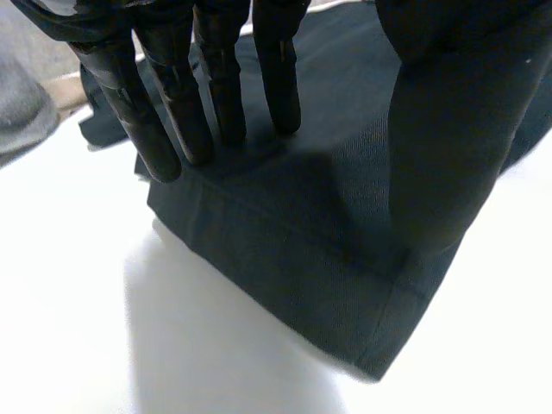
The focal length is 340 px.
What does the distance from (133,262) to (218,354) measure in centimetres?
7.9

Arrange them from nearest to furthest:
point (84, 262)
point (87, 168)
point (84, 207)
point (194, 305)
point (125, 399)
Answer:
1. point (125, 399)
2. point (194, 305)
3. point (84, 262)
4. point (84, 207)
5. point (87, 168)

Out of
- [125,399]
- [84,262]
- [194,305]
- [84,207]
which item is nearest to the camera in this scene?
[125,399]

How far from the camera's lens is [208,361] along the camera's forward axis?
0.146 meters

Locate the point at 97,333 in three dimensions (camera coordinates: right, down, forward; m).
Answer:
(-0.086, 0.060, 0.162)

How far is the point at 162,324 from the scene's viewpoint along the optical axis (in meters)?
0.161

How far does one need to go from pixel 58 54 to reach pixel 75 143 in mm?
429

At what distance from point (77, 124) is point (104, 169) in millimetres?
129

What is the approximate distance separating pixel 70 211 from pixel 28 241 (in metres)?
0.033

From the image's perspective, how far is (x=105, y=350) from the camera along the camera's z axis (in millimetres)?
156

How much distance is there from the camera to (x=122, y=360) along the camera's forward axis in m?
0.152

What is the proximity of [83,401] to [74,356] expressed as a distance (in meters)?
0.023

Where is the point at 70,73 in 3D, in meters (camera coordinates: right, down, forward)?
(-0.401, -0.265, 0.652)

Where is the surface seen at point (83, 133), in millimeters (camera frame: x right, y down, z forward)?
(-191, -76, 332)

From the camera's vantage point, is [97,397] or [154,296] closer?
[97,397]

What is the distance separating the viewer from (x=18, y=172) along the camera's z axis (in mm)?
300

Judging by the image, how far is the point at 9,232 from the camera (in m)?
0.228

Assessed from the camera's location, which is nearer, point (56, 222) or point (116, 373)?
point (116, 373)

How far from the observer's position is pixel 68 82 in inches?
16.93

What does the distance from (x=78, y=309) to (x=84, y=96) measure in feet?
1.148

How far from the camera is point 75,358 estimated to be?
15.5 cm

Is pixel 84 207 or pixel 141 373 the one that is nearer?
pixel 141 373

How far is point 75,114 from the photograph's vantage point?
0.405m
